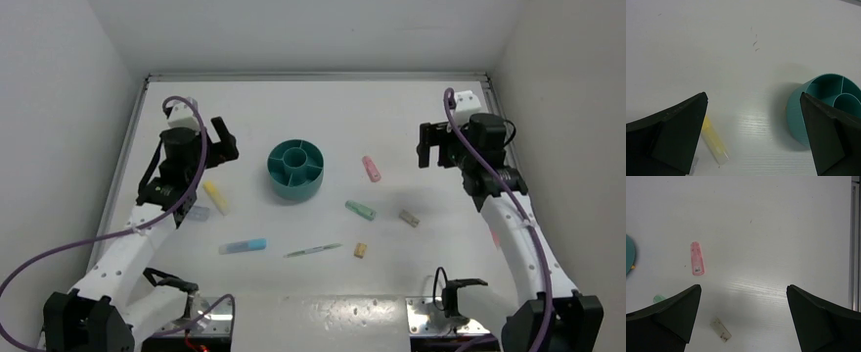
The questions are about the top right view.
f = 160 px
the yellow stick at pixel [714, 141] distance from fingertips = 210 millimetres
